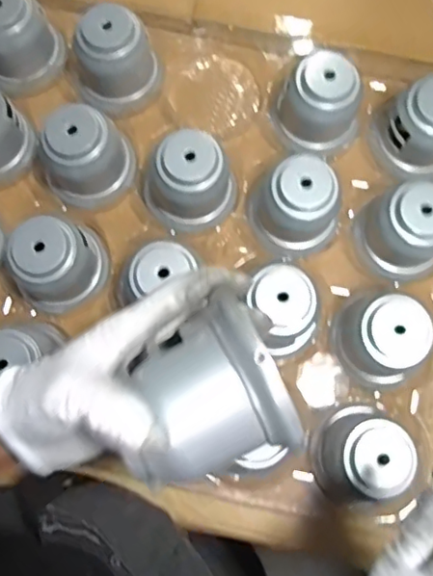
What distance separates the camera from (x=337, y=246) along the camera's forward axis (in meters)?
0.605

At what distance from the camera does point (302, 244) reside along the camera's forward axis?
58.4cm

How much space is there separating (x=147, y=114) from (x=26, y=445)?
410 mm

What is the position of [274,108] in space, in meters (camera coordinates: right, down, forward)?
(0.060, -0.187, 0.616)

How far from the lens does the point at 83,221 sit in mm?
595

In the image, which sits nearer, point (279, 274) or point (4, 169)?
point (279, 274)

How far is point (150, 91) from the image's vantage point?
0.613 m

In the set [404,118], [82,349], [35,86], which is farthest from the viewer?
[35,86]

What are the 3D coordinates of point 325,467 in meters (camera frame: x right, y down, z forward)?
(0.094, 0.156, 0.522)

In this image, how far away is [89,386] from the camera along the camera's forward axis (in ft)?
0.912

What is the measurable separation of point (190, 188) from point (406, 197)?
0.190 metres

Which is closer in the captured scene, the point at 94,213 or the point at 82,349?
the point at 82,349

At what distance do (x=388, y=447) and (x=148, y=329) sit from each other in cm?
26.2

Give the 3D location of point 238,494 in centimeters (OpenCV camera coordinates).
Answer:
(2.0, 18.8, 54.7)

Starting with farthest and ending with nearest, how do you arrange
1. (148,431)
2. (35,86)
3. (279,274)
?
(35,86) → (279,274) → (148,431)

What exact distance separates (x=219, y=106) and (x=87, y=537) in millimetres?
439

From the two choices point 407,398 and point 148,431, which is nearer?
point 148,431

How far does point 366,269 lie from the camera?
0.592 meters

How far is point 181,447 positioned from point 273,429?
1.84 inches

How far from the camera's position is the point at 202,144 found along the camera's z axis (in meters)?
0.528

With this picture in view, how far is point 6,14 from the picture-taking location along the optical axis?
1.797 ft

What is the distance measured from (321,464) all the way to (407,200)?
244 mm

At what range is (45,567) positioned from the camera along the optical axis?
0.360 m
